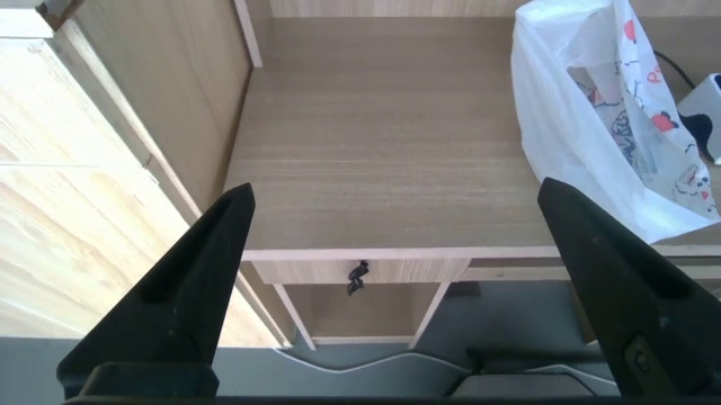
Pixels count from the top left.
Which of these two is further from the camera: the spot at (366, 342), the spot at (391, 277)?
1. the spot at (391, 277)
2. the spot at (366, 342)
2
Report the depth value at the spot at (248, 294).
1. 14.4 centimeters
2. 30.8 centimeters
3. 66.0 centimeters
3
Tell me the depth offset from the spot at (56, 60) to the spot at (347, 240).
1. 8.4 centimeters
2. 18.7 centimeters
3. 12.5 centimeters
2
